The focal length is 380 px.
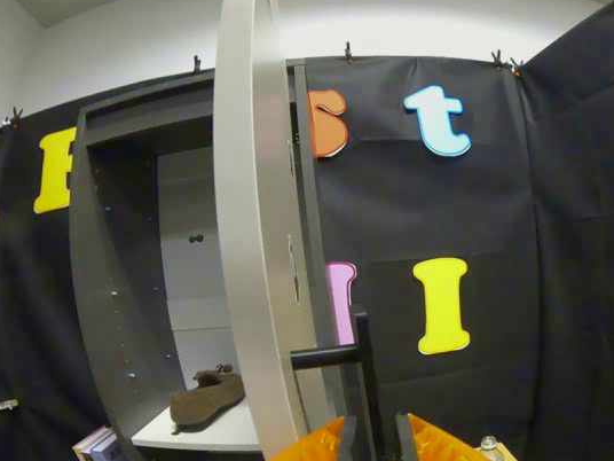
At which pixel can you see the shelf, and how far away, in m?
[209, 438], 0.495 m

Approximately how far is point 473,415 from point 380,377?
0.339 m

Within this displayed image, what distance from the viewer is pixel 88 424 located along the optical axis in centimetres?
89.3

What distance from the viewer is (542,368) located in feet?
2.987

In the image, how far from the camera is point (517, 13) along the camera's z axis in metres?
1.115

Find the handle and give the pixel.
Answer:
[368,398]

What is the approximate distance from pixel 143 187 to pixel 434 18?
1.175 m

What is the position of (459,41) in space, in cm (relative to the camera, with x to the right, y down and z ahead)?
(50.1, -79.1, 110.4)

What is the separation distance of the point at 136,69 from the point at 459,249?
128.3 centimetres

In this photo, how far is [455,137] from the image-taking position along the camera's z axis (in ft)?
3.367

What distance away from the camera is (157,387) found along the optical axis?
63.4cm

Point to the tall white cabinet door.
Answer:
[253, 216]

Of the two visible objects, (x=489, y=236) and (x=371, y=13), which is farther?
(x=371, y=13)

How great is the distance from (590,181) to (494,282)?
1.411 ft

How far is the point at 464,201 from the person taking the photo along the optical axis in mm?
1000

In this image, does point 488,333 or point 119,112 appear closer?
point 119,112

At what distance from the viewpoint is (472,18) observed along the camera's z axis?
111.8cm

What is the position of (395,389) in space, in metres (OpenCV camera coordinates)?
(0.238, 0.510, 0.945)

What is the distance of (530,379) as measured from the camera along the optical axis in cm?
91.6

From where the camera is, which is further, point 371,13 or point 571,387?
point 371,13
